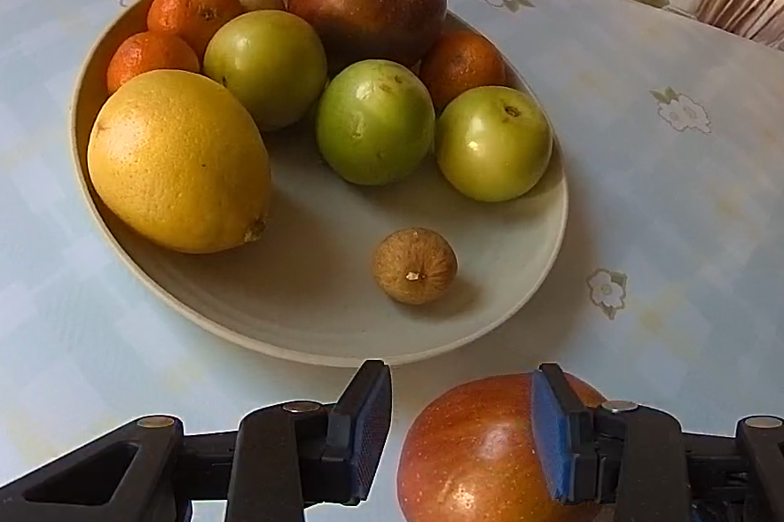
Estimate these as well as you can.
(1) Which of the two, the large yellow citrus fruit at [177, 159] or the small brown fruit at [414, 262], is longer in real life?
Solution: large yellow citrus fruit
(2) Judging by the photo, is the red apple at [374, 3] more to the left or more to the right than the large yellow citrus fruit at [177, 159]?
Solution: right
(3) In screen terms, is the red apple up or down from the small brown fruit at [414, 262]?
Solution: up
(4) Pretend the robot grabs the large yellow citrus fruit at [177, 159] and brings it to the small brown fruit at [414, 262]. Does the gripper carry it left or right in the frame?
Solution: right
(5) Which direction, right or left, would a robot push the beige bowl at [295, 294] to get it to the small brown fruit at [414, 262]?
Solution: right
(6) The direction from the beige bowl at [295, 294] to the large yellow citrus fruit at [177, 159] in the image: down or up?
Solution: up
